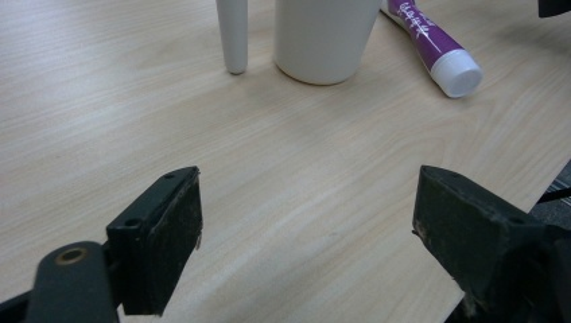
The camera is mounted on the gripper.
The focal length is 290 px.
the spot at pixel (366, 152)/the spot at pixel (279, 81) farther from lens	The spot at pixel (279, 81).
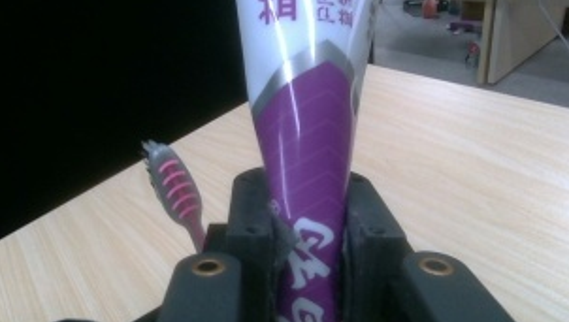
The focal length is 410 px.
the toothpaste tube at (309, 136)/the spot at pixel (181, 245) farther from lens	The spot at pixel (181, 245).
